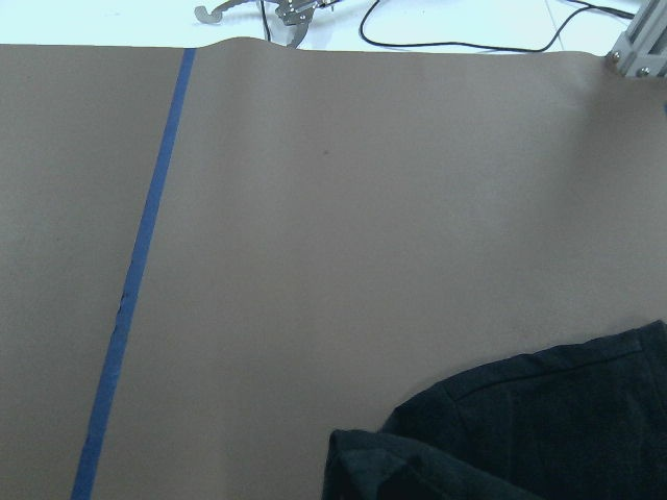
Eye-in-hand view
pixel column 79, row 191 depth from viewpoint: 34 centimetres
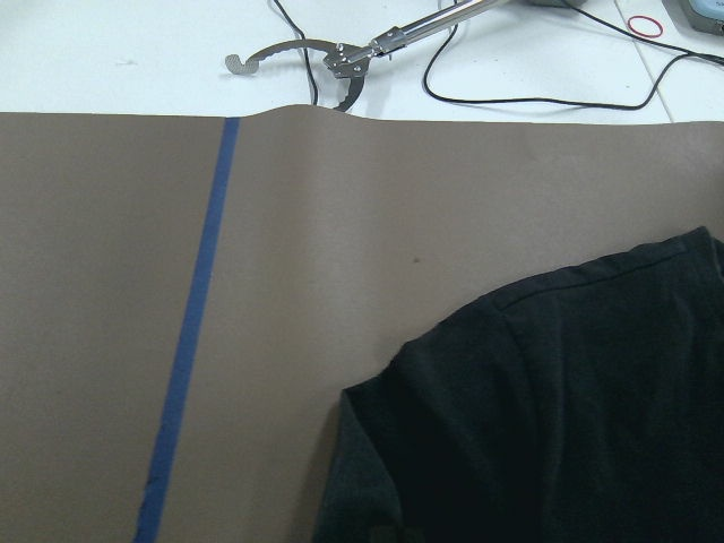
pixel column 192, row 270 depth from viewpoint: 30 centimetres
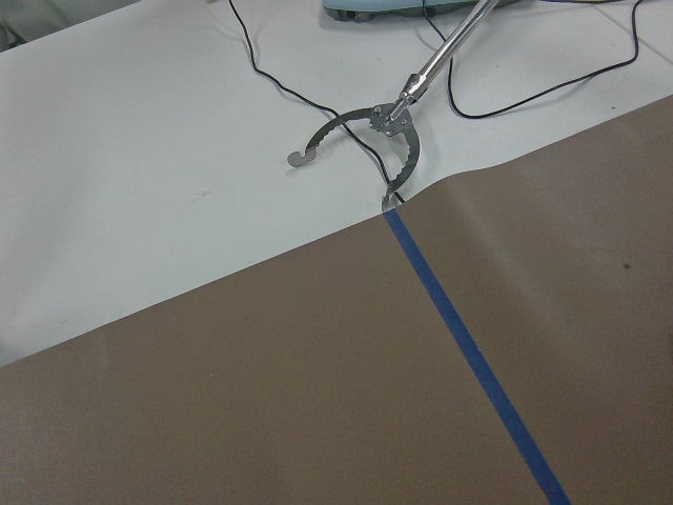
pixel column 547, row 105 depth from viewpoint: 56 centimetres
